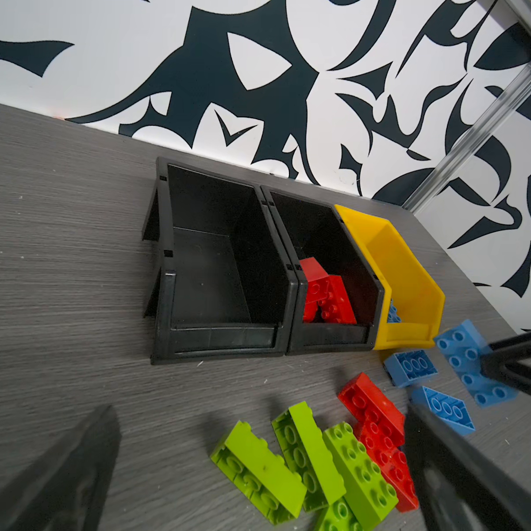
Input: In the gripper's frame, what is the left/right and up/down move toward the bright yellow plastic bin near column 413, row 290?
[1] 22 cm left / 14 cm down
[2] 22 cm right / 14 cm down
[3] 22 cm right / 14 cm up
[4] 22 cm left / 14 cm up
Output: 2
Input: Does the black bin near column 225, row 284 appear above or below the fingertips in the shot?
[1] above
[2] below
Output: 1
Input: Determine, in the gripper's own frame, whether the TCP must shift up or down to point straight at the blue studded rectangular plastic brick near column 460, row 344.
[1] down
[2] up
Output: 1
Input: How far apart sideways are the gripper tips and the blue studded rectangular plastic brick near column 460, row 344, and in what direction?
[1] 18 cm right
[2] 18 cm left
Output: 1
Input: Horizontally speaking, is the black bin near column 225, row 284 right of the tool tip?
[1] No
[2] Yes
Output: 1
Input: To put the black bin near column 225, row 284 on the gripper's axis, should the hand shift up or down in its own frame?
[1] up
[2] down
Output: 2
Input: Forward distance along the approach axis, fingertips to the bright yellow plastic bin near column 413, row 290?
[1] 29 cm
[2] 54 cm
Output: 1
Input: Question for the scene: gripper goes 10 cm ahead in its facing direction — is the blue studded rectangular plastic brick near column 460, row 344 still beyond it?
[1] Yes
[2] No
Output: 1
